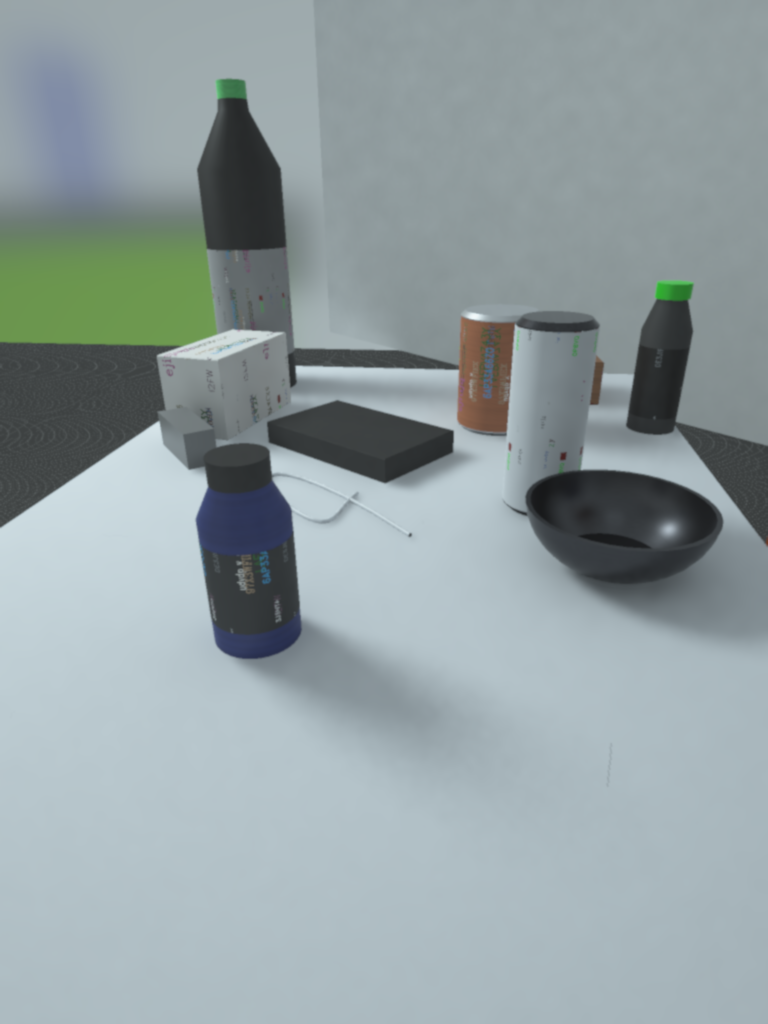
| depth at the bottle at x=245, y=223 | 26.4 inches |
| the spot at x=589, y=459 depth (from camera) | 21.7 inches |
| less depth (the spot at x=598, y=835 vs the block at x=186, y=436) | The spot at x=598, y=835 |
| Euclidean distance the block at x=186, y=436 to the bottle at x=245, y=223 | 10.9 inches |
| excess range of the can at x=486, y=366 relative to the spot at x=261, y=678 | 10.7 inches |
